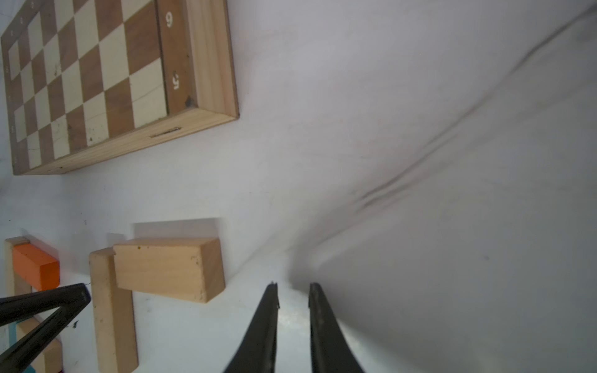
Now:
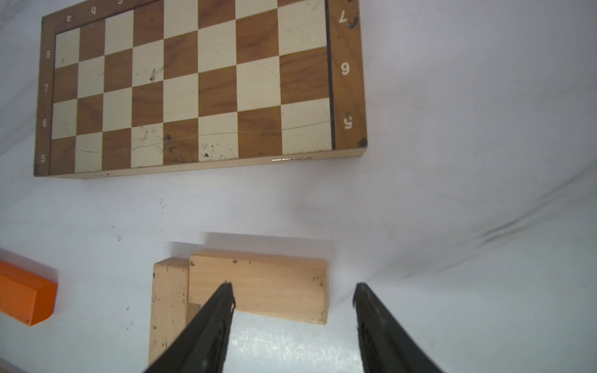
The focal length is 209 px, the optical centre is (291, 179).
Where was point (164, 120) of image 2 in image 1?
[66, 112]
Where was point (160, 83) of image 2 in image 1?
[60, 76]
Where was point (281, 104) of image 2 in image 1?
[129, 75]
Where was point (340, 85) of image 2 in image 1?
[167, 40]
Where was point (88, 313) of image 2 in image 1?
hidden
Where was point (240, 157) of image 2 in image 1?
[110, 137]
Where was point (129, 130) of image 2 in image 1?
[49, 125]
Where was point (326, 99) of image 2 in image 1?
[158, 59]
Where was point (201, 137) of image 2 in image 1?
[86, 122]
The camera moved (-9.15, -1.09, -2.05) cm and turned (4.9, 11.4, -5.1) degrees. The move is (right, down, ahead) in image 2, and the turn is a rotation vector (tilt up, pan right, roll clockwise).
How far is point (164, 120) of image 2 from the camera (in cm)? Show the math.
Match in image 1: (66, 112)
Lens distortion: small
Without the rotation = (66, 112) rotated by (-4.9, -11.4, 5.1) degrees = (-30, 88)
Parallax in x = -30 - 164 = -194 px
Pixels from centre = -30 - 291 = -321 px
Depth = (focal length · move right - pixels from centre · move ahead) / parallax = (209 · (-9.15) - (-321) · (-2.05)) / (-194) = (-1912.35 - 658.05) / (-194) = -2570.4 / (-194) = 13.2 cm
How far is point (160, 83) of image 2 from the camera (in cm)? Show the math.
Match in image 1: (60, 76)
Lens distortion: small, but non-square pixels can throw off triangulation
Depth by eye ≈ 13.3 cm
